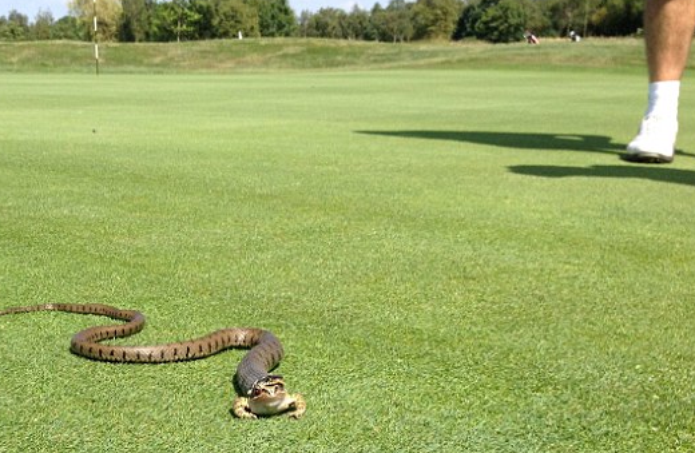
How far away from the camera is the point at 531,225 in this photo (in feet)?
15.7

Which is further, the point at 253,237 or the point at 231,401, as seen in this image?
the point at 253,237

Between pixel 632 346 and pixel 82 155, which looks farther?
pixel 82 155

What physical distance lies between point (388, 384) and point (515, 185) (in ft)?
12.5

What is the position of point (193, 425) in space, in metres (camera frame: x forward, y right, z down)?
(2.23, -0.37, 0.48)

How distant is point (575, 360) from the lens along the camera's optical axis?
275cm

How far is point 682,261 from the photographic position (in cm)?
407

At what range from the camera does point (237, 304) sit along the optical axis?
10.8ft

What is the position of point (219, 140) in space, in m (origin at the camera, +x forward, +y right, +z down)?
(8.75, -1.21, -0.81)

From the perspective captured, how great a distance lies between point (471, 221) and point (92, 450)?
10.2 feet

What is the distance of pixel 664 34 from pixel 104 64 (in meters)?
43.0

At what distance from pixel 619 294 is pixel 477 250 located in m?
0.83

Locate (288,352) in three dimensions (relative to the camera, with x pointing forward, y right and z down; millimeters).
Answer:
(2787, -180, 380)

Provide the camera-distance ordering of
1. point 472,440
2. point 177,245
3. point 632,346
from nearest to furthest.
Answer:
point 472,440 < point 632,346 < point 177,245

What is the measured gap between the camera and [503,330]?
3024 millimetres

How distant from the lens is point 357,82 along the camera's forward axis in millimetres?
25392

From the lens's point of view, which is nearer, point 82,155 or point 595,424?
point 595,424

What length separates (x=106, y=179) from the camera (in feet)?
20.0

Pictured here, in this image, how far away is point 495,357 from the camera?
277cm

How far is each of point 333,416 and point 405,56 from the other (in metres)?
46.4

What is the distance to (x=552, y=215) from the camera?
5.07 metres

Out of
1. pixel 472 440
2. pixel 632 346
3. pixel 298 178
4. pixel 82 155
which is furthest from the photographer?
pixel 82 155

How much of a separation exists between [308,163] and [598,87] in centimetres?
1649
